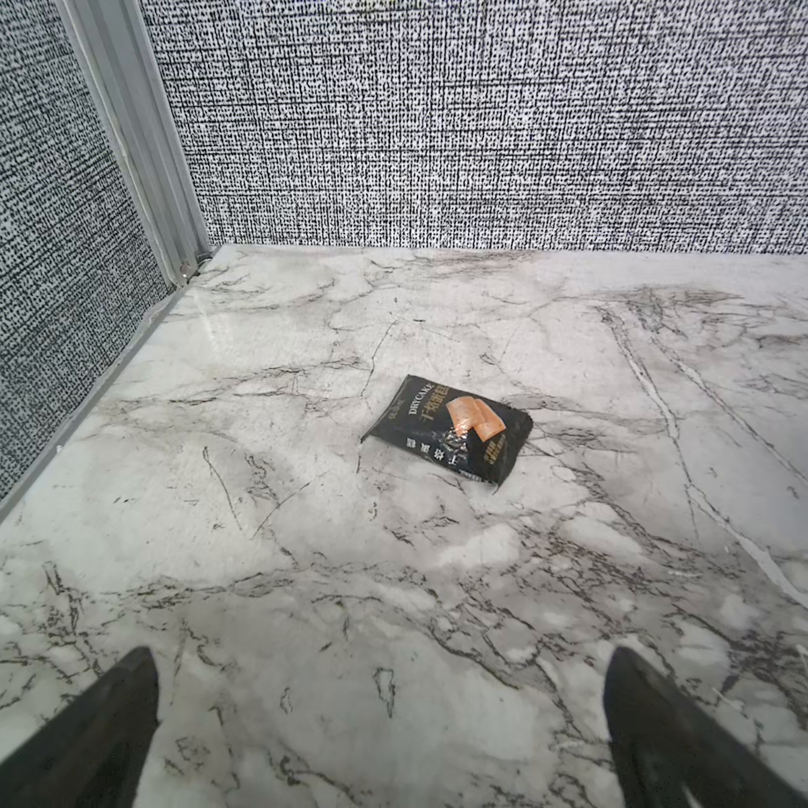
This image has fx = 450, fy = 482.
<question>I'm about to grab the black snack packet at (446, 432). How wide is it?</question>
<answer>about 38 millimeters</answer>
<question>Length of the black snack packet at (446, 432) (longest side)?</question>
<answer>about 70 millimeters</answer>
